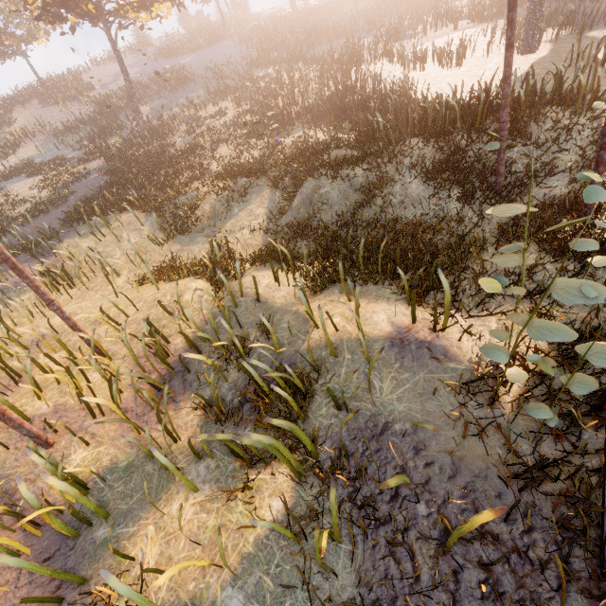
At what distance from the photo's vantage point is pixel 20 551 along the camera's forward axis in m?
3.99

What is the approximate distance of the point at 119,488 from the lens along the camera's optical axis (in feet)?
14.3

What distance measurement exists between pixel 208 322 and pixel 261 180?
291 inches

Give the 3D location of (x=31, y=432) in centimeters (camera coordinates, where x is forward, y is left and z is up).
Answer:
(477, 427, -204)

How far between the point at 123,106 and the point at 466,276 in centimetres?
3559

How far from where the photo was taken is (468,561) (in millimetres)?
2725

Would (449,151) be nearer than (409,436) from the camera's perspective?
No

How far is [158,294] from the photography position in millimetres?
7922

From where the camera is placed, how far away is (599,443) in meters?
3.31

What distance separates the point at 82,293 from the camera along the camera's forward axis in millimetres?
10617

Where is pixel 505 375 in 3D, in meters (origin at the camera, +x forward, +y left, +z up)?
(3.99, -2.66, -0.95)

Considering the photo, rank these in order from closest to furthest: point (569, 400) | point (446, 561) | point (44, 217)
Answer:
point (446, 561) < point (569, 400) < point (44, 217)

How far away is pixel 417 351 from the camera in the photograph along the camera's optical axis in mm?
4672

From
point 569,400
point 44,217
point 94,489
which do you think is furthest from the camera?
point 44,217

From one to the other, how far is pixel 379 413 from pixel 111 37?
88.6 feet

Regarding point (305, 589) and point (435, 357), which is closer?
point (305, 589)

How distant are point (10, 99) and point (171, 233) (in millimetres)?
42771

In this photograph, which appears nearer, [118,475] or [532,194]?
[118,475]

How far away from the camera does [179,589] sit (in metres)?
3.26

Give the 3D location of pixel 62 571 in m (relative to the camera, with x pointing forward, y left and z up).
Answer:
(3.33, 2.65, -2.95)

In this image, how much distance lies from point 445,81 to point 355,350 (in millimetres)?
16860

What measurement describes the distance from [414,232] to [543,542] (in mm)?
6632

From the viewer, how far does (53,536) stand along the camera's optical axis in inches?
159
